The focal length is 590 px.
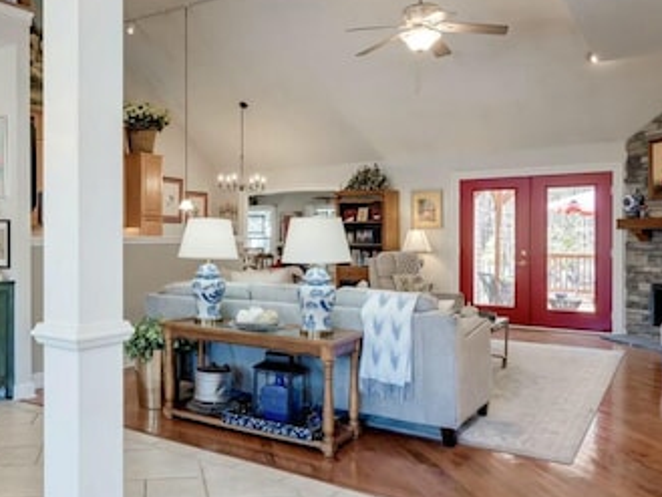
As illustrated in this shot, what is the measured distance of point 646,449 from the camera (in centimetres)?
385

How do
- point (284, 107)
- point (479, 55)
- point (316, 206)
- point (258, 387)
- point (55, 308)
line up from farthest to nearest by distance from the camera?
point (316, 206) → point (284, 107) → point (479, 55) → point (258, 387) → point (55, 308)

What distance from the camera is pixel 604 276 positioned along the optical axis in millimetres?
8246

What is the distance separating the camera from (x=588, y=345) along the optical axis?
7.38 m

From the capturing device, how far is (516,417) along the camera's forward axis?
4343 mm

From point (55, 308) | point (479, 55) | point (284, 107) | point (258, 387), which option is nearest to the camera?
point (55, 308)

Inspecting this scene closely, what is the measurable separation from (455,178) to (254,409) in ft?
19.4

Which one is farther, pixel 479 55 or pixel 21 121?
pixel 479 55

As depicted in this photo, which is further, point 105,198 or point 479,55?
point 479,55

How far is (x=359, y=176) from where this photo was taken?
9.28 m

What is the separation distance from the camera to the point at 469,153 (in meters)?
8.80

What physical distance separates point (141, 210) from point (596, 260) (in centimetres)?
580

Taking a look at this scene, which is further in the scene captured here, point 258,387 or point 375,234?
point 375,234

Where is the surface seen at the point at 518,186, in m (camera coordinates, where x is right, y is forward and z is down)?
(2.47, 8.64, -0.86)

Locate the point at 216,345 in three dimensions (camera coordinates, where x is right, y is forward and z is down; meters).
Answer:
(-0.87, 4.35, 0.72)

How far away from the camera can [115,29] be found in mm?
1794

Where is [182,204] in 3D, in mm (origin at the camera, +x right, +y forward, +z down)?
(-2221, 8514, -658)

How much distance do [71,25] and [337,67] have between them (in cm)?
616

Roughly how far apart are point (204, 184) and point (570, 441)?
7219 millimetres

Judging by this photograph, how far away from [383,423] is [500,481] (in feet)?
2.94

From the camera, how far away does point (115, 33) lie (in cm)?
179

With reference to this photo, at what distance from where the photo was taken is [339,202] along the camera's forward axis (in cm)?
958

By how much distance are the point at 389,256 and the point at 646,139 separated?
3.28m
